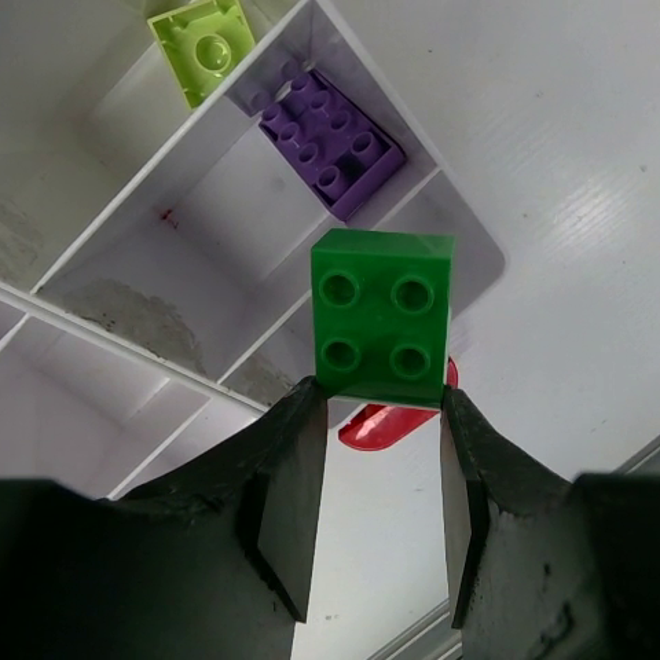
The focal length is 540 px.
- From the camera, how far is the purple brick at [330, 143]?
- Around 19.2 cm.
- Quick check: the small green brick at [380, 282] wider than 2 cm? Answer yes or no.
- Yes.
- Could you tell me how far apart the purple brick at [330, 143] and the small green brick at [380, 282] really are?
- Around 9.4 cm.
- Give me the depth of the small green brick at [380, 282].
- Around 12.0 cm.
